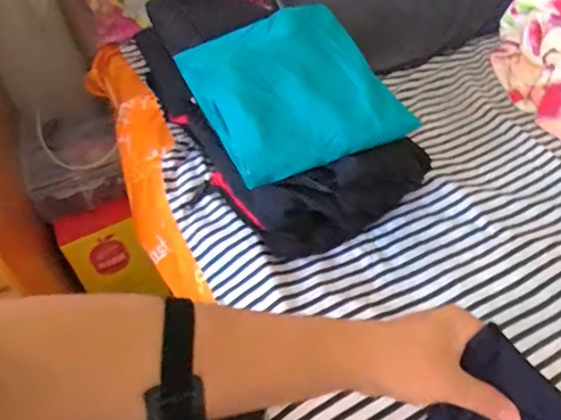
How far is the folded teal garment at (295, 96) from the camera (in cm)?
71.6
